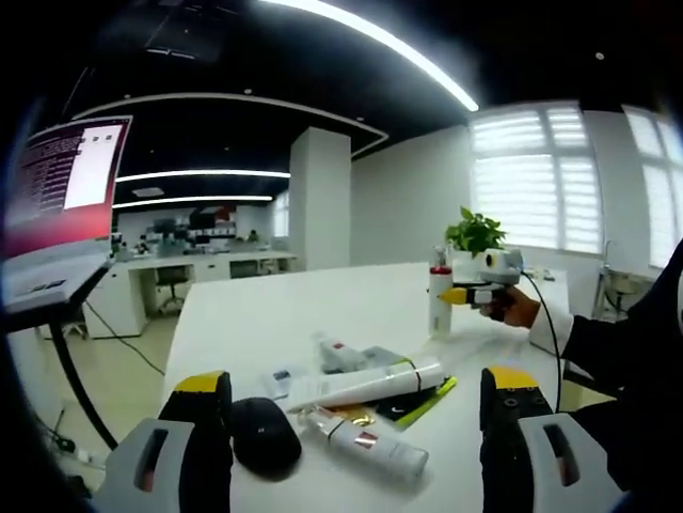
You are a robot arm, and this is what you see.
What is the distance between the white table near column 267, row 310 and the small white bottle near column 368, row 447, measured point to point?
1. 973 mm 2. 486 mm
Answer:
2
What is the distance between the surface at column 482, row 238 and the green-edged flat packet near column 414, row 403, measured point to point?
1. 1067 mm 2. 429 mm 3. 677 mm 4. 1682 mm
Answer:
1
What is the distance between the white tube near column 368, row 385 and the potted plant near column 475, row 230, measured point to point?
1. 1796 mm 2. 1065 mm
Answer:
2
